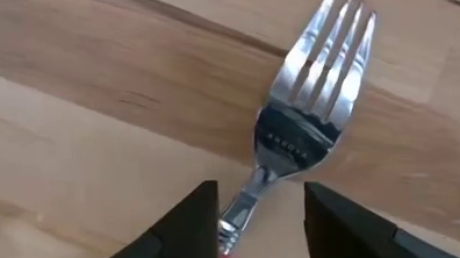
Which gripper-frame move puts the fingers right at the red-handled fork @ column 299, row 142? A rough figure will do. 0.01 metres to the right, 0.01 metres up and 0.03 metres forward, relative to the hand.
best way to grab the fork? Close the jaws across the handle and keep clear of the tines.
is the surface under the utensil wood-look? yes, it looks like wood
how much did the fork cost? can't tell from the photo
